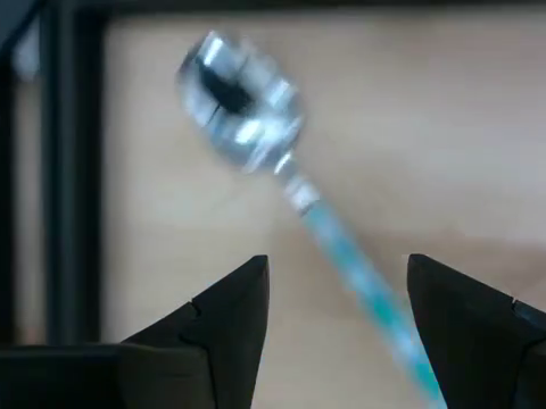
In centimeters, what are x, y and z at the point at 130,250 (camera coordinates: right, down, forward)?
(-7.5, 2.5, 20.2)

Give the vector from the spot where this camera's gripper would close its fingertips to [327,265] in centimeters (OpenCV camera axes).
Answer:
(0.6, 0.9, 6.5)

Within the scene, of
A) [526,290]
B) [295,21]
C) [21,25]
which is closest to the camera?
[526,290]

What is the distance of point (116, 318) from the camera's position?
0.676ft

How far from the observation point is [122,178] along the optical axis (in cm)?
20.2

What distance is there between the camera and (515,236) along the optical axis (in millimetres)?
149

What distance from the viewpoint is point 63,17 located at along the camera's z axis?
7.38 inches

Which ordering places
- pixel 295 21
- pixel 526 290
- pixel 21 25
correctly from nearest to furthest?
pixel 526 290
pixel 295 21
pixel 21 25

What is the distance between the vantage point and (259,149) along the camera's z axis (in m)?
0.166

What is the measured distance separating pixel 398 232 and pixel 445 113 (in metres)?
0.057

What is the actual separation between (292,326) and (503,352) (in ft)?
0.418

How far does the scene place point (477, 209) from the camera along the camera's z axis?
0.503 feet

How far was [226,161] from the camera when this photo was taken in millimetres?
185

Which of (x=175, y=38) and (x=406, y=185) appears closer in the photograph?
(x=406, y=185)

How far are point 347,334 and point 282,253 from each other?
4.9 cm

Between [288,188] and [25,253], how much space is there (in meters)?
0.149

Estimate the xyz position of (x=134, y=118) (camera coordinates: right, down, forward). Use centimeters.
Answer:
(-7.1, -4.5, 19.9)

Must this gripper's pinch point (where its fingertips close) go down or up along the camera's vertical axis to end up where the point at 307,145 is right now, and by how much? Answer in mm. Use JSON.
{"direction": "up", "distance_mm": 48}

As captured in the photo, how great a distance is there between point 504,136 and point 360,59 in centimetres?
7.2

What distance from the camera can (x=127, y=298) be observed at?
0.204 metres

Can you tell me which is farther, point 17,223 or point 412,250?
point 17,223

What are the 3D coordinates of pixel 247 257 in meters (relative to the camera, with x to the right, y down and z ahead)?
(-0.012, 0.026, 0.184)

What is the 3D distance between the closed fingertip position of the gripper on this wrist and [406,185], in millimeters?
73

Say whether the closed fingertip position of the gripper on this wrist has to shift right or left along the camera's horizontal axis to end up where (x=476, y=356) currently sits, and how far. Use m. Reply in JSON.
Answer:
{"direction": "right", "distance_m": 0.020}

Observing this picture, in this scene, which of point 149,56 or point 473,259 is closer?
point 473,259

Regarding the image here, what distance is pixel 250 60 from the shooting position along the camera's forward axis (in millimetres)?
177

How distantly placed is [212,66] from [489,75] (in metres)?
0.121
